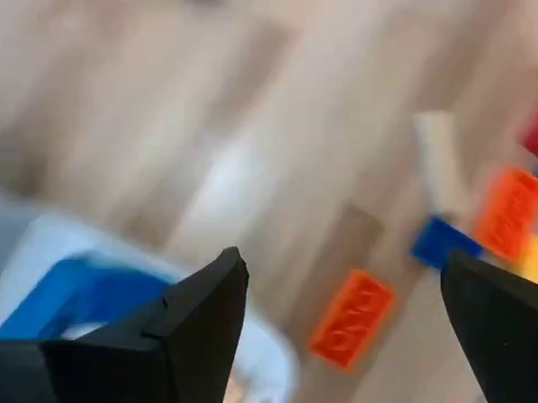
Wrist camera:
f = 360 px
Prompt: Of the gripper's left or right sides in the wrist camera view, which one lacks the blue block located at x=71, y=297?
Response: Right

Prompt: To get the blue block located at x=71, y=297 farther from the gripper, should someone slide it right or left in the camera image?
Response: Left

